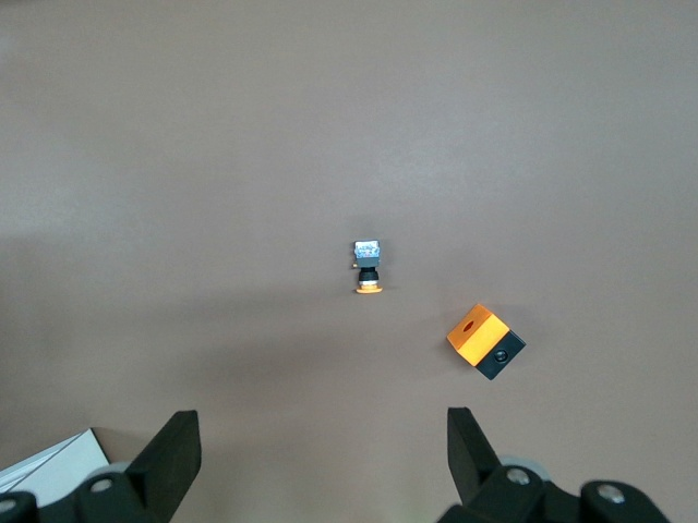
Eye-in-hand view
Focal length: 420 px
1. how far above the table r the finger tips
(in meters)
0.476
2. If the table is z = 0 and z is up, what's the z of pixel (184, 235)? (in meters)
0.000
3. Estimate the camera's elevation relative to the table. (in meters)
0.632
